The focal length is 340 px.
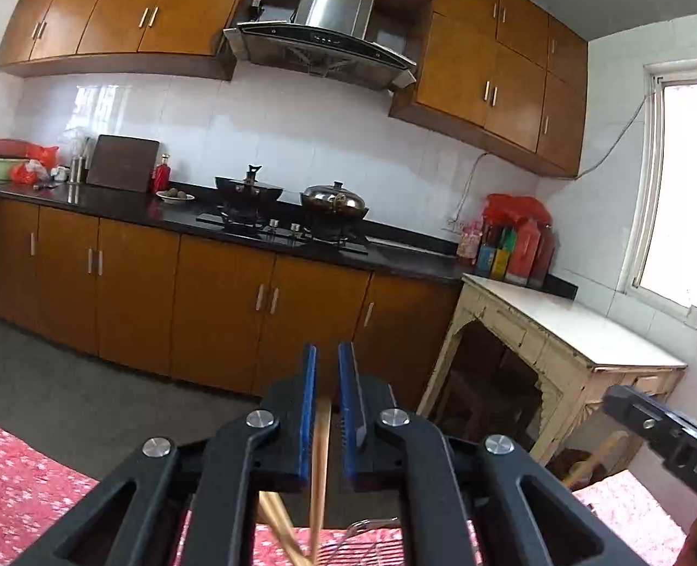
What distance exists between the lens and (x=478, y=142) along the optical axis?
1629 mm

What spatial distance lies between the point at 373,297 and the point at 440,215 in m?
0.802

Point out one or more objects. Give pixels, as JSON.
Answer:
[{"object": "chopstick", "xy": [320, 459]}]

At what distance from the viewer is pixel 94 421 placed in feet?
2.910

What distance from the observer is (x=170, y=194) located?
1.415 meters

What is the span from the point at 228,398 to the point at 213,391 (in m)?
0.077

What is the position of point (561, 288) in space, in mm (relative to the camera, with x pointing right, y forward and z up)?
(1160, 1565, -41)

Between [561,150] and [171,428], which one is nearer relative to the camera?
[171,428]

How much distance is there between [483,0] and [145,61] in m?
1.707

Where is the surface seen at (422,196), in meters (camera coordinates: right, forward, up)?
(0.407, 1.776, 0.471)

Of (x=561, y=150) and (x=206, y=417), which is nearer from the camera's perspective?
(x=206, y=417)

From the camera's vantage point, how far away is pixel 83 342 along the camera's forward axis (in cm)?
114.9

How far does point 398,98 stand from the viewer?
149.5 cm

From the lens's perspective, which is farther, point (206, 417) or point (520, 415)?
point (206, 417)

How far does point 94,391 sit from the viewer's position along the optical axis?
1027 mm

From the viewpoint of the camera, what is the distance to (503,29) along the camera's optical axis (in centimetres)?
121.4

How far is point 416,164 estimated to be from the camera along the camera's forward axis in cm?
171.8

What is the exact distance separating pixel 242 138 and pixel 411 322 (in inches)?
47.34
